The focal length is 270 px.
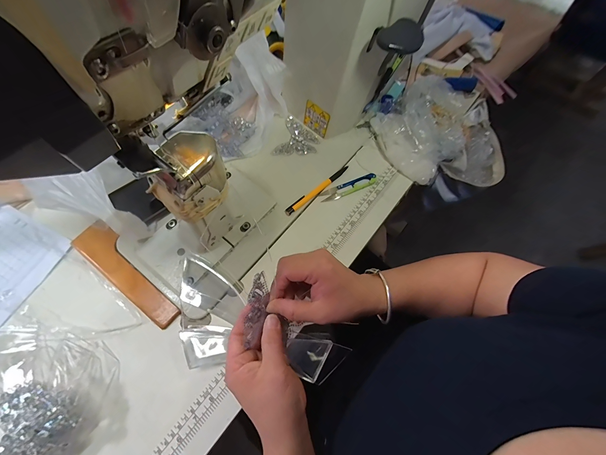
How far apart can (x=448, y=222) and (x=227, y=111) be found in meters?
1.524

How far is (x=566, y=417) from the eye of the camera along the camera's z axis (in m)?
0.168

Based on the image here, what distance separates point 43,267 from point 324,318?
17.02 inches

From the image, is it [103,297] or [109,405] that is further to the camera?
[103,297]

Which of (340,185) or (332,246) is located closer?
(332,246)

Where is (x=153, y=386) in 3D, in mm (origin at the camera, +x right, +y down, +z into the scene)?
(-188, 200, 339)

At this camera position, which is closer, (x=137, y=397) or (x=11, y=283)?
(x=137, y=397)

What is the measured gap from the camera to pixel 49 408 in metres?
0.295

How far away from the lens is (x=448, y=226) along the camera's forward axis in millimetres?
1612

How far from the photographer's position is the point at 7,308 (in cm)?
37.7

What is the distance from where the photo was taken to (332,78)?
38.4 centimetres

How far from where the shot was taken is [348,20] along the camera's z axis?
12.30 inches

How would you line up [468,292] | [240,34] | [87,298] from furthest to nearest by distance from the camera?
[87,298] → [468,292] → [240,34]

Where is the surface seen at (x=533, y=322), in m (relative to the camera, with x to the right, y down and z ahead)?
(0.196, 0.081, 0.229)

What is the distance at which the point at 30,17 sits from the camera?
92mm

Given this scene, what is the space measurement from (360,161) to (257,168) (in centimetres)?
18.7

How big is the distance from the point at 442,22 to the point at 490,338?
646 mm

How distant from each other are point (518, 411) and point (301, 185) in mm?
375

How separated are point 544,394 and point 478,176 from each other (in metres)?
0.453

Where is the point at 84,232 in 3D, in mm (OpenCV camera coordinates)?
(-320, 8, 395)

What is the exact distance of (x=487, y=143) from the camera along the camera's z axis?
21.36 inches

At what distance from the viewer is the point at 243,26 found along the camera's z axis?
0.179m

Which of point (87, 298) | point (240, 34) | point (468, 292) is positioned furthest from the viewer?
point (87, 298)
